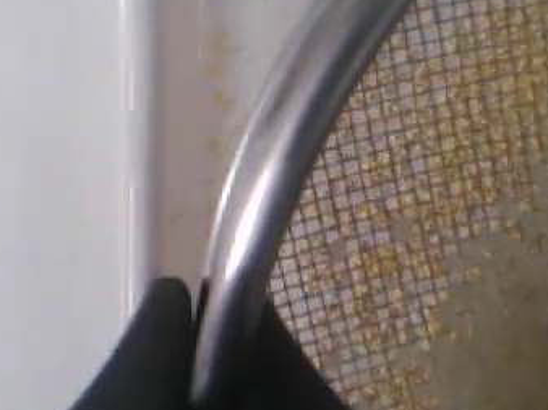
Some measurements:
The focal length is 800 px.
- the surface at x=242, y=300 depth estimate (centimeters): 9.5
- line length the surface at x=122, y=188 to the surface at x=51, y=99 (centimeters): 2.6
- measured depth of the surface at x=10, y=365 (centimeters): 18.9
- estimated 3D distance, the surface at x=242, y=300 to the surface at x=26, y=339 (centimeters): 10.9
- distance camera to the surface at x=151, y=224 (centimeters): 17.6
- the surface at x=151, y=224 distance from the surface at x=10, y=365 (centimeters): 5.0
